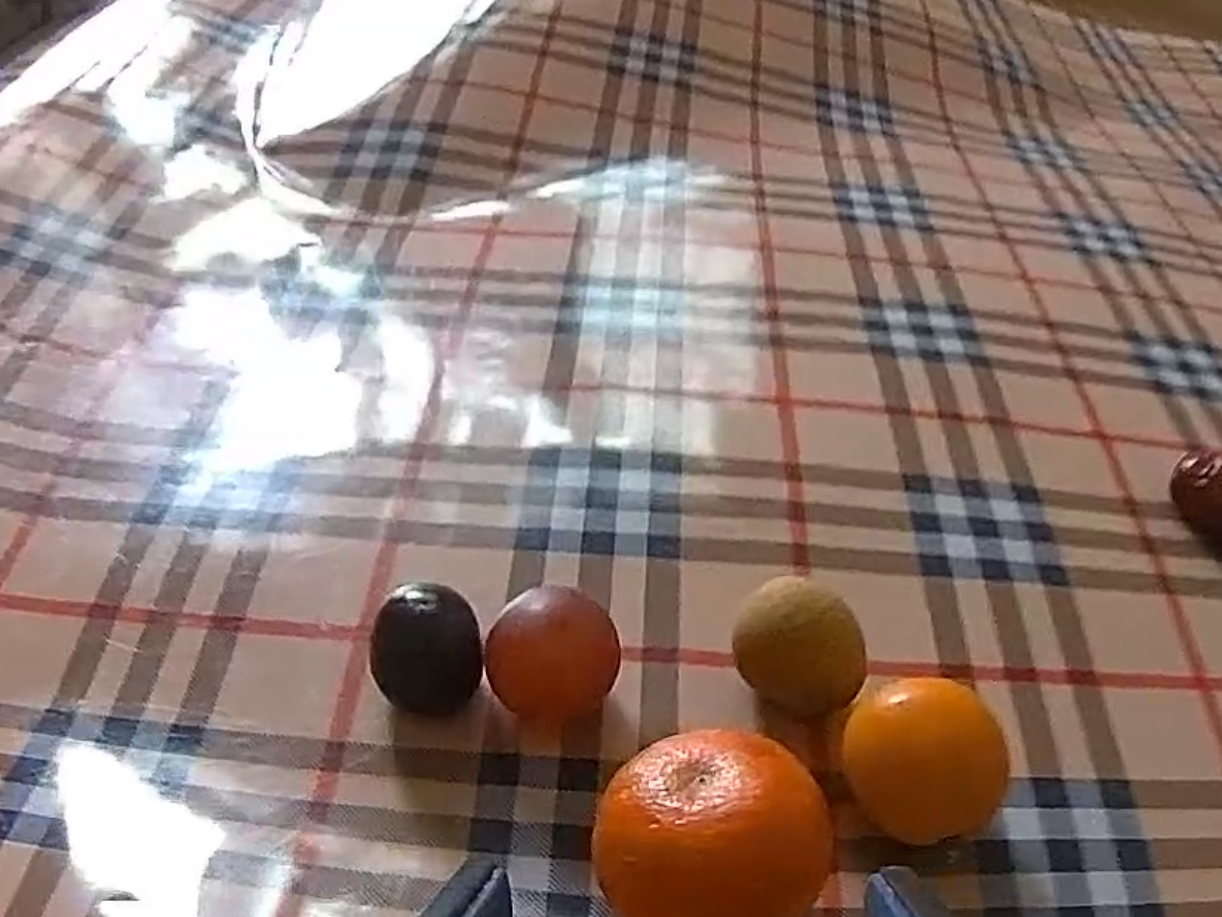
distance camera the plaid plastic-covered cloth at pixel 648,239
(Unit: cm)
about 37.7 centimeters
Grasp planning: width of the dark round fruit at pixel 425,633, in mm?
about 23 millimeters
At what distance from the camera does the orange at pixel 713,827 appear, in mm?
about 176 millimeters
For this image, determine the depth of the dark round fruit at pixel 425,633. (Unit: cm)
about 21.3 centimeters
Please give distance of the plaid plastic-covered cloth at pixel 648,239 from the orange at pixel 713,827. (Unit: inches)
about 10.4 inches
